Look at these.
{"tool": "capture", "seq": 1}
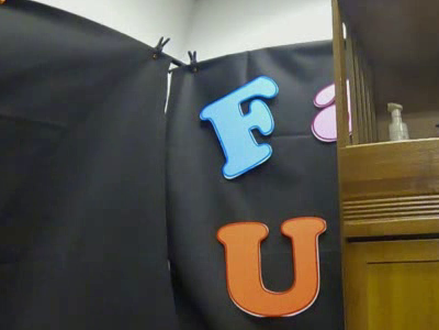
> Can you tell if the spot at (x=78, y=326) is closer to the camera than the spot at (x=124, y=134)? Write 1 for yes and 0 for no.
1
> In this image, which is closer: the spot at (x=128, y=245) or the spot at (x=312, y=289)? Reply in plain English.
Between the spot at (x=312, y=289) and the spot at (x=128, y=245), the nearer to the camera turns out to be the spot at (x=312, y=289).
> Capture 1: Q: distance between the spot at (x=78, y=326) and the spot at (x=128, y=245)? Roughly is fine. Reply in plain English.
From the spot at (x=78, y=326) to the spot at (x=128, y=245) it is 30cm.
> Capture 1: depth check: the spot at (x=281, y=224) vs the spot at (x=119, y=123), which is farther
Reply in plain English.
Measured from the camera, the farther of the spot at (x=281, y=224) and the spot at (x=119, y=123) is the spot at (x=119, y=123).
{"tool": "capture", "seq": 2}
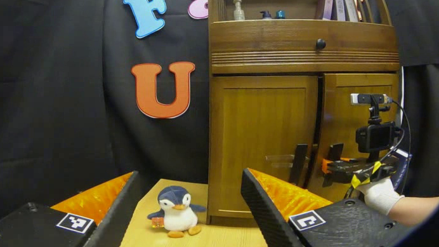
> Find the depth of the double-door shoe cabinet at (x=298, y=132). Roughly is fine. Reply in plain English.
Along the camera's viewing axis, the double-door shoe cabinet at (x=298, y=132) is 45cm out.
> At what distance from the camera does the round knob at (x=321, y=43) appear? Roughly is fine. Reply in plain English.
Along the camera's viewing axis, the round knob at (x=321, y=43) is 36cm out.
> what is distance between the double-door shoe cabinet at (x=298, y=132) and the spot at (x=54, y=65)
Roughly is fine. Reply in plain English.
The double-door shoe cabinet at (x=298, y=132) and the spot at (x=54, y=65) are 97cm apart.
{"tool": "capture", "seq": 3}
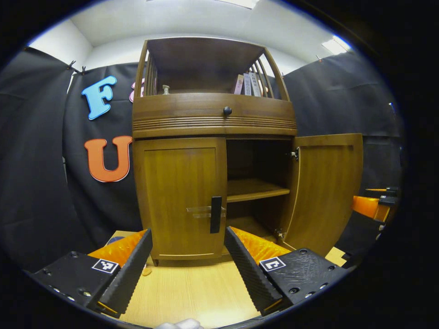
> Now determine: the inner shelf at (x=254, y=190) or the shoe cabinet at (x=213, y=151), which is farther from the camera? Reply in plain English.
Of the pair the inner shelf at (x=254, y=190) and the shoe cabinet at (x=213, y=151), the one farther out is the inner shelf.
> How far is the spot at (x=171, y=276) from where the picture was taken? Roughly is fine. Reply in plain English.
The spot at (x=171, y=276) has a depth from the camera of 35cm.
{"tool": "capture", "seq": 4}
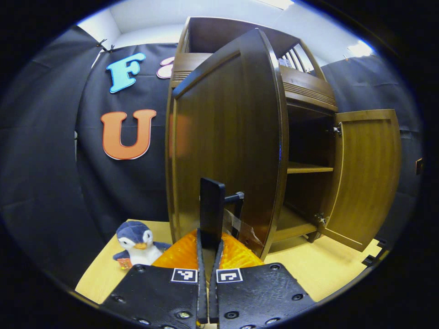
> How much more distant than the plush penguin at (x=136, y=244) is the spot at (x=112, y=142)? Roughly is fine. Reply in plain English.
The extra depth of the spot at (x=112, y=142) over the plush penguin at (x=136, y=244) is 35cm.
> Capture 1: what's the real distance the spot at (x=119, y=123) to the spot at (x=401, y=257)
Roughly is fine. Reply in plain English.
distance from the spot at (x=119, y=123) to the spot at (x=401, y=257) is roughly 95cm
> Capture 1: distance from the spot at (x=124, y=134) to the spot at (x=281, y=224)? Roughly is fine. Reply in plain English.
From the spot at (x=124, y=134) to the spot at (x=281, y=224) it is 59cm.
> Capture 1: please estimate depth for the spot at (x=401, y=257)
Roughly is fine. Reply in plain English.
The camera sees the spot at (x=401, y=257) at a depth of 36cm.
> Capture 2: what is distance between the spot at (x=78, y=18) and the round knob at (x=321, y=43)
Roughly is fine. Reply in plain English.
distance from the spot at (x=78, y=18) to the round knob at (x=321, y=43) is roughly 103cm
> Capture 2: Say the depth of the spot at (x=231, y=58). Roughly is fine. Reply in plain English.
The distance between the camera and the spot at (x=231, y=58) comes out to 41cm.
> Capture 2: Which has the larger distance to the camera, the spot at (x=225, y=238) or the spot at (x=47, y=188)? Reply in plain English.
In terms of distance to the camera, between the spot at (x=225, y=238) and the spot at (x=47, y=188) the larger belongs to the spot at (x=47, y=188).
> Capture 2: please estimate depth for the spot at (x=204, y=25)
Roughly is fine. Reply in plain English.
From the lens, the spot at (x=204, y=25) is about 81cm away.
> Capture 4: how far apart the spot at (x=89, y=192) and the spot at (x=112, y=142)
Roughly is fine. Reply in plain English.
The spot at (x=112, y=142) lies at a distance from the spot at (x=89, y=192) of about 36cm.
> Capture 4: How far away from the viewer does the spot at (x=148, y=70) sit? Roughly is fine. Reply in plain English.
Looking through the camera, the spot at (x=148, y=70) is about 61cm away.
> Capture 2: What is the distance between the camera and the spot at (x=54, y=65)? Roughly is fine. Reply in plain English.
The spot at (x=54, y=65) sits 64cm from the camera.
